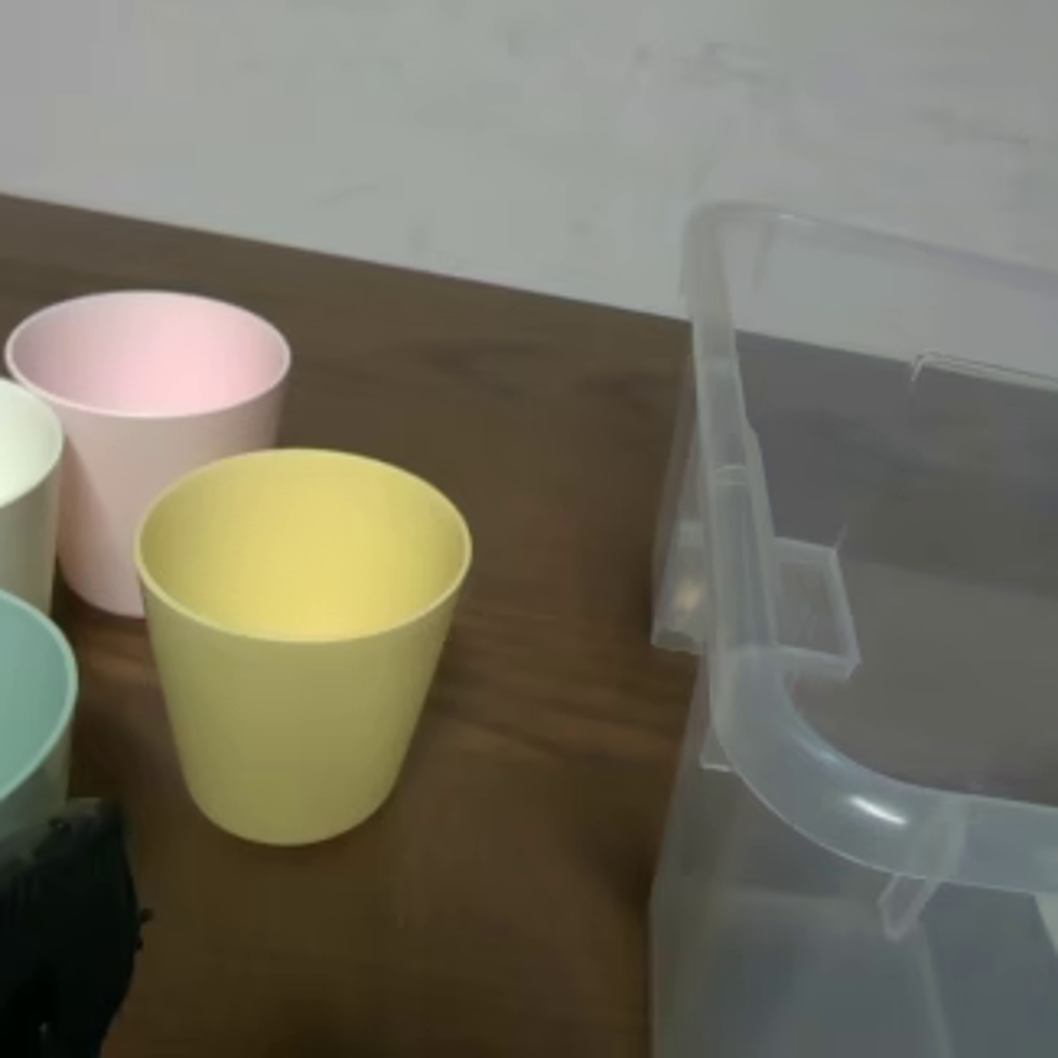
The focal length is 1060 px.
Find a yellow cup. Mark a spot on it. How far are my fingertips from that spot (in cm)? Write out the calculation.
Where the fingertips would meet: at (610, 849), depth ≈ 9.5 cm
Yellow cup: at (304, 551), depth ≈ 29.3 cm
Forward = object depth - fingertip depth = 29.3 - 9.5 = 19.8 cm
Right of the fingertips ≈ -8.7 cm
Down from the fingertips ≈ -1.2 cm
Total distance = √(forward² + right² + down²) = √(19.8² + (-8.7)² + (-1.2)²) = 21.7 cm
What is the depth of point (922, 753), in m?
0.353
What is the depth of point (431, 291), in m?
0.585
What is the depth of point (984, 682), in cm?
39.1
